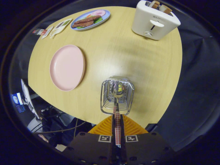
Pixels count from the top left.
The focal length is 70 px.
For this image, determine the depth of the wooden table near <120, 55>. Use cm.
about 24.1cm
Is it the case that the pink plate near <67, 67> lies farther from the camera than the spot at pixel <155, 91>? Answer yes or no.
yes
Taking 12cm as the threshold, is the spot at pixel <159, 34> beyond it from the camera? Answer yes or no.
yes
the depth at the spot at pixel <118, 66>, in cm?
about 24.9cm
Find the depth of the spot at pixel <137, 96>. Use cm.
about 25.5cm
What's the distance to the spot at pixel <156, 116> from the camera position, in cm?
about 25.6cm
